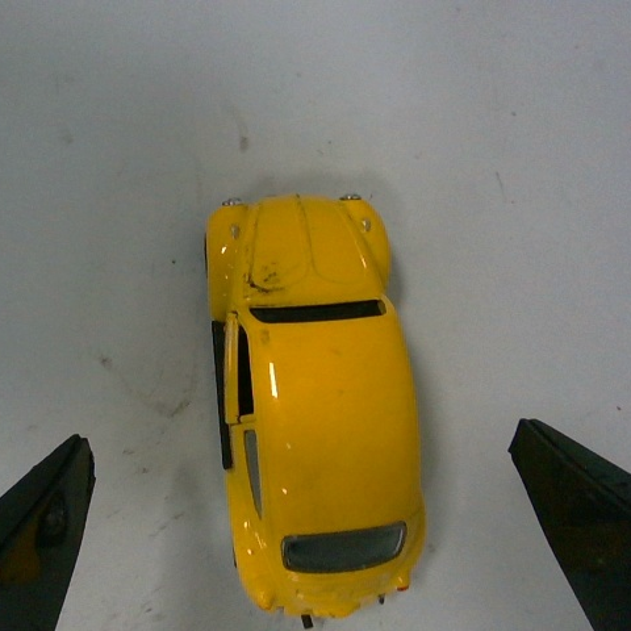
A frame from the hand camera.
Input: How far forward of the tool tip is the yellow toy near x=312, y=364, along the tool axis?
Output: about 0.4 in
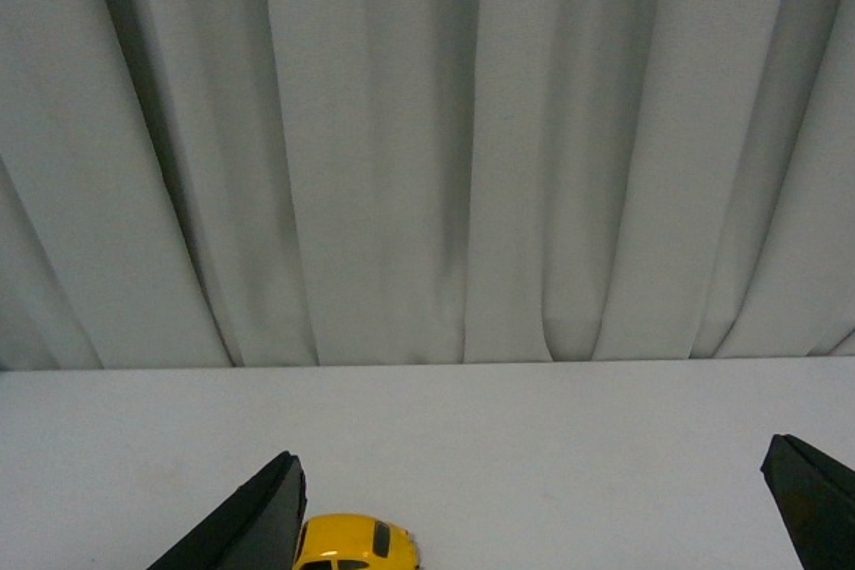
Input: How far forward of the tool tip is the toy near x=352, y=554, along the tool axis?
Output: about 6.0 in
